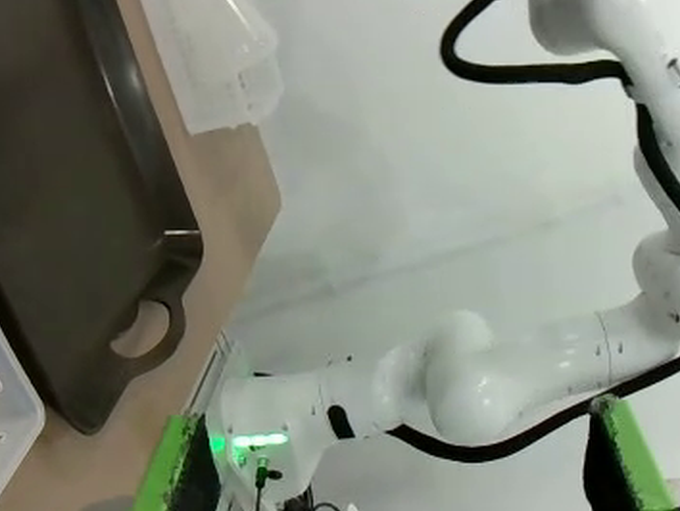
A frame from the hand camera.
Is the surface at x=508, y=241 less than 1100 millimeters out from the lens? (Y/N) N
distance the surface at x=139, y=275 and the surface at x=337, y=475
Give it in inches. 44.3 inches
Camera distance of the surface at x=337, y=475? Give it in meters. 1.572 meters
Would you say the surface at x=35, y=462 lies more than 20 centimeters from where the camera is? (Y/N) Y
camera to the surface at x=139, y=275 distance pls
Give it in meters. 0.575 meters
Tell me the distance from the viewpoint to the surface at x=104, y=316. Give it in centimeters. 51.0 centimeters
